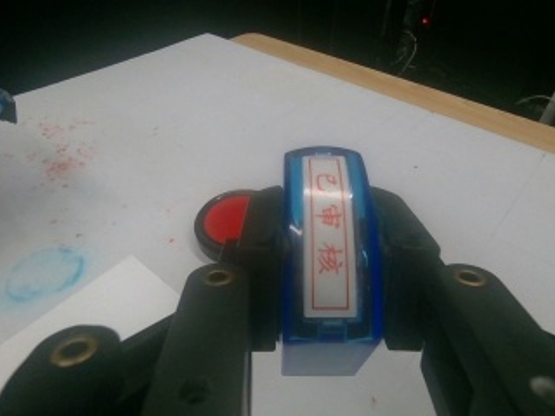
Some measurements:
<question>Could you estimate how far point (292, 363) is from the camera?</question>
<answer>0.093m</answer>
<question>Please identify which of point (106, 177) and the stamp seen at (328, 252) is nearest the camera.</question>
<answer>the stamp seen at (328, 252)</answer>
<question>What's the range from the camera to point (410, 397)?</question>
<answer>0.195m</answer>
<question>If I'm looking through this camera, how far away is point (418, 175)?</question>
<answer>0.335m</answer>
